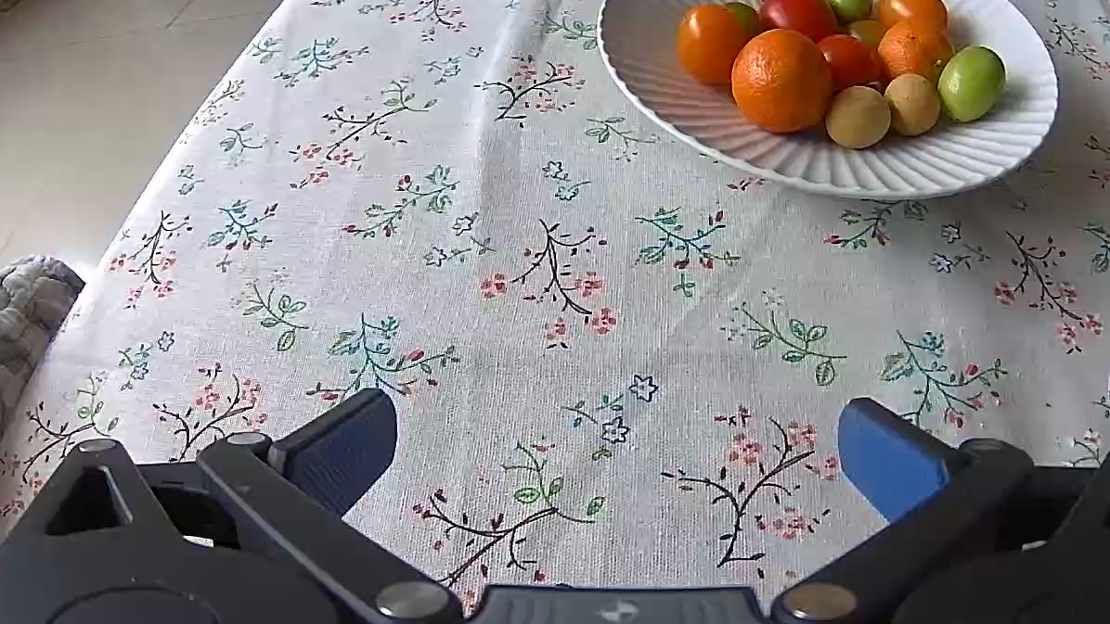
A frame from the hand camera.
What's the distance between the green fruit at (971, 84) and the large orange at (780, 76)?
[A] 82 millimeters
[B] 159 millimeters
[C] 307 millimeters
A
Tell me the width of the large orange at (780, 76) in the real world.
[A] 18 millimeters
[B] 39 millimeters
B
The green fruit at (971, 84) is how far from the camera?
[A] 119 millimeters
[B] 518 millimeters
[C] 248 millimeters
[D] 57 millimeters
C
